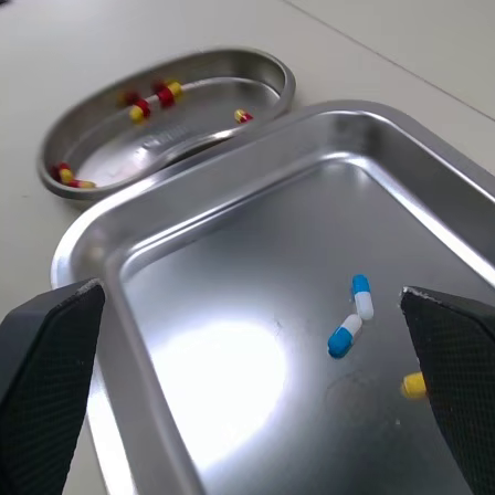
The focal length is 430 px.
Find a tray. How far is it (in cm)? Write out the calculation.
Pixel: (112, 149)
Edges: (39, 173), (279, 62)
Size in pixels = √((279 - 39)² + (173 - 62)²) = 264 px
Physical size ≈ 18.7 cm
Depth = focal length × physical size / size in pixels = 430 × 18.7 / 264 = 30.5 cm
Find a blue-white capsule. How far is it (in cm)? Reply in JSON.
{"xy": [359, 284], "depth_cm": 21.4}
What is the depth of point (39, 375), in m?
0.066
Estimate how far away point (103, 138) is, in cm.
32.8
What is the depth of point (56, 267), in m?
0.225
